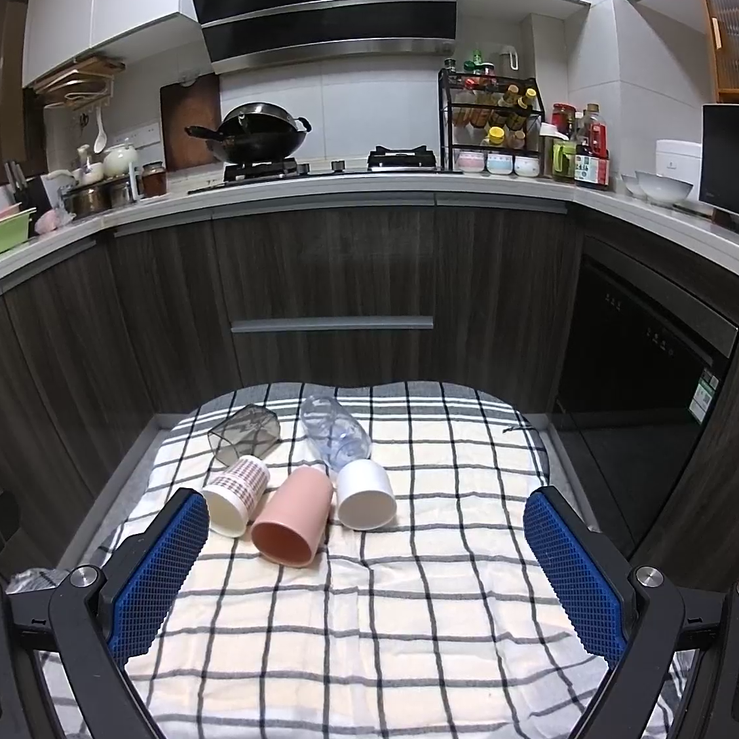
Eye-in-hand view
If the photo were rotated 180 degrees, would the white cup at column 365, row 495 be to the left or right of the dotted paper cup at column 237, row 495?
Left.
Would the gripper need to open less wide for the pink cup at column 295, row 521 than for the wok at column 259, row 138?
Yes.
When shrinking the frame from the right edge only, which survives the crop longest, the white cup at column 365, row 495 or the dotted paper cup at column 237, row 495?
The dotted paper cup.
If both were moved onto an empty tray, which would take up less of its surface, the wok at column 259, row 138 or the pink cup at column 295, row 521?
The pink cup.
